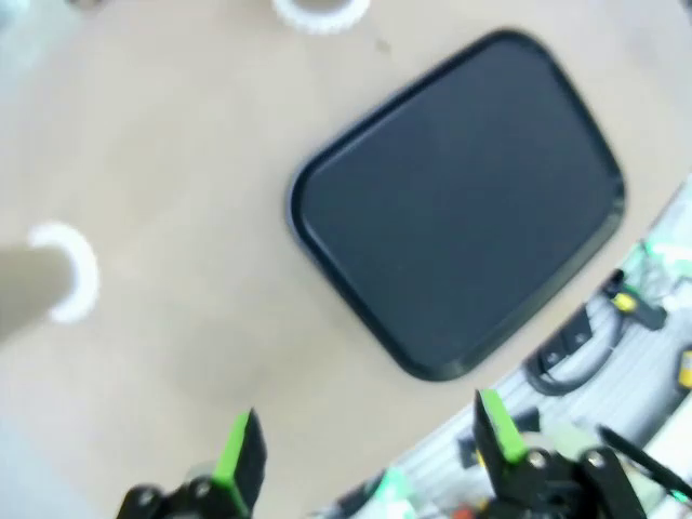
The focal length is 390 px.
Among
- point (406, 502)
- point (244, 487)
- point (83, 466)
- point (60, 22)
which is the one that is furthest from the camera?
point (406, 502)

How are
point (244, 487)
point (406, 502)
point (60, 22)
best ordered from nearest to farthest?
point (244, 487), point (60, 22), point (406, 502)

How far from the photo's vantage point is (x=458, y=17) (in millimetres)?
336

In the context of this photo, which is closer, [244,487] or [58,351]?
[244,487]

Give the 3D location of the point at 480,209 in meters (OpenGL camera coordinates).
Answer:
(0.132, 0.056, -0.366)

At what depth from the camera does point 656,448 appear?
579 millimetres

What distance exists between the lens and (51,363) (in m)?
0.333

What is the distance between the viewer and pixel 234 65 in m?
0.318

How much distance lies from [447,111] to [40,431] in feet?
1.897

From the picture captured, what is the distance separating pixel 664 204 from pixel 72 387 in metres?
0.757

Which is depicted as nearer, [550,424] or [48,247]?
[48,247]

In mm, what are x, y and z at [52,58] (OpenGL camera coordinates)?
(-304, 216, -286)

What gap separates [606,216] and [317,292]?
0.340 m

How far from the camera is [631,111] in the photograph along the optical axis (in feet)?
1.239

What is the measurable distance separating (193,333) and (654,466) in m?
0.644

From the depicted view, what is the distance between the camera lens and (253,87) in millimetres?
324

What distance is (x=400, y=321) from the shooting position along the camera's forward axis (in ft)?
1.219

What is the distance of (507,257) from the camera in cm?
37.8

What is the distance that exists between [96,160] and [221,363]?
0.230 meters

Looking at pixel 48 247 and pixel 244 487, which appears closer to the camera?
pixel 244 487

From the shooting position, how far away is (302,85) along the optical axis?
329mm

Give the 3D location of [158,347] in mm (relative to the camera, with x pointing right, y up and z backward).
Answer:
(-180, -78, -347)

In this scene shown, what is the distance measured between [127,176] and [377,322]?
273 millimetres
